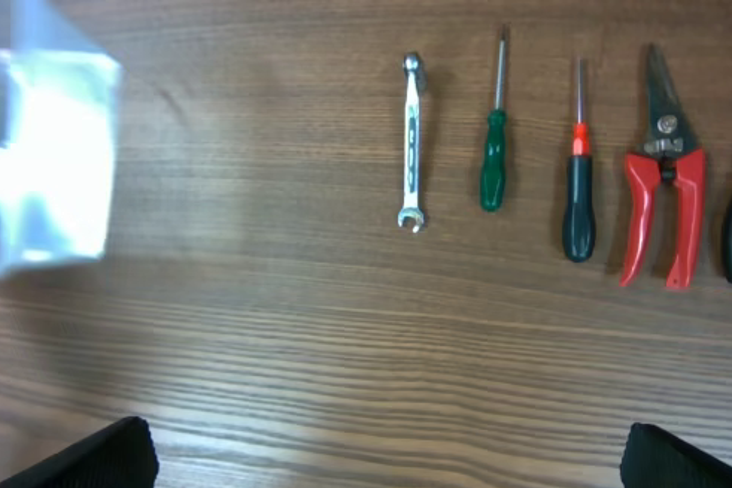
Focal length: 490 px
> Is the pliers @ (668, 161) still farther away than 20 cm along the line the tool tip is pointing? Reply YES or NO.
YES
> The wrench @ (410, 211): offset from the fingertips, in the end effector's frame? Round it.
It's 2 cm to the right, 5 cm down and 29 cm forward.
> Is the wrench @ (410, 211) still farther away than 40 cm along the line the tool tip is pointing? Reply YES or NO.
NO
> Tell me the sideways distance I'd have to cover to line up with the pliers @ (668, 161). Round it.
Around 20 cm to the right.
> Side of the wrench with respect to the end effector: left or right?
That's right.
